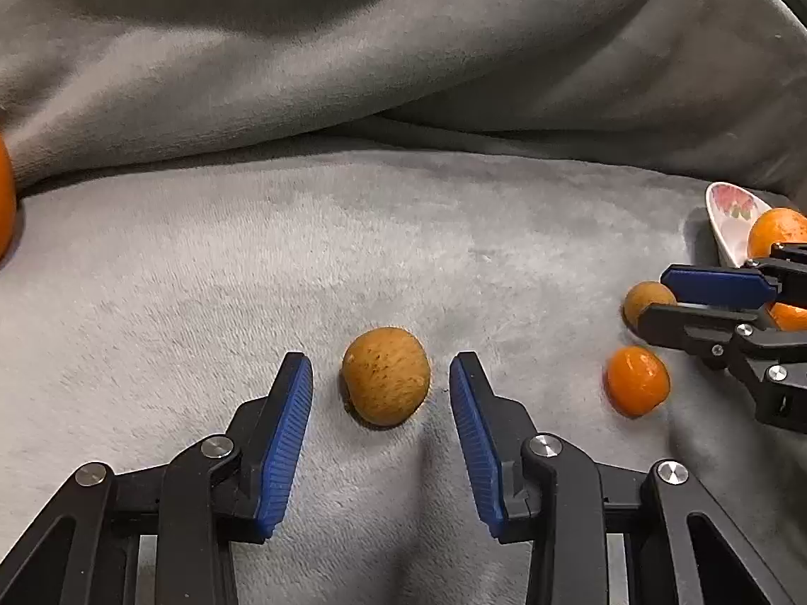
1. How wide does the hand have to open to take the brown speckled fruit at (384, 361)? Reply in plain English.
Edge to edge, the brown speckled fruit at (384, 361) spans 25 mm.
